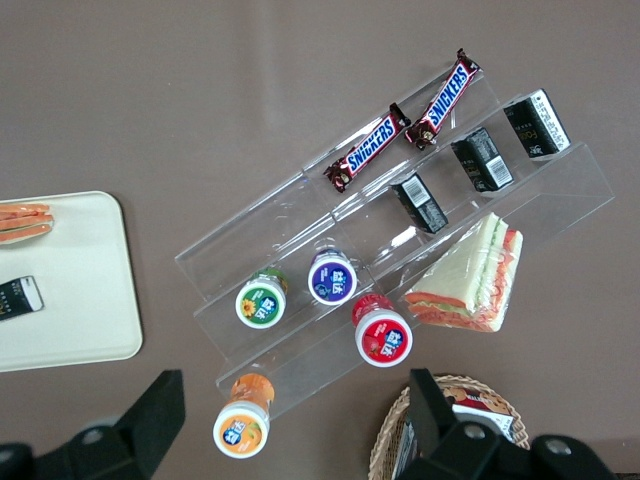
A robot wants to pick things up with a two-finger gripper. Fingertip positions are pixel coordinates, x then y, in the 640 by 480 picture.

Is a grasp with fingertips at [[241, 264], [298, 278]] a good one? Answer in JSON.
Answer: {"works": false, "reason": "slips"}

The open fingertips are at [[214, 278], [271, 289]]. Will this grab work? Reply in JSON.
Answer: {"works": false, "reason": "finger_hits_object"}

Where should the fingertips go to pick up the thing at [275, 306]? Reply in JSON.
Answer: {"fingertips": [[236, 283], [291, 312]]}

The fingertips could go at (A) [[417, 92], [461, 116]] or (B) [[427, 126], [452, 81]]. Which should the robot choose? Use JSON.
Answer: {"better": "A", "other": "too_narrow"}

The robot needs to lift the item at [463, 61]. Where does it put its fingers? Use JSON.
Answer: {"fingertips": [[425, 94], [453, 114]]}

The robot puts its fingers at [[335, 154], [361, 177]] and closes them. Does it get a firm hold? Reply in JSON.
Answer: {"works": true}

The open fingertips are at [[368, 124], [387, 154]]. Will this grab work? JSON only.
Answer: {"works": true}

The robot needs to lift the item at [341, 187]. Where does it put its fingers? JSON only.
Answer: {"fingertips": [[342, 143], [399, 148]]}

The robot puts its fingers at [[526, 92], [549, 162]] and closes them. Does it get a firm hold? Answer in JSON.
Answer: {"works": true}

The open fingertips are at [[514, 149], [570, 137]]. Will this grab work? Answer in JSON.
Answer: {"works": true}

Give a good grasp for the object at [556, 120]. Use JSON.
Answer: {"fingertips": [[510, 141], [559, 109]]}

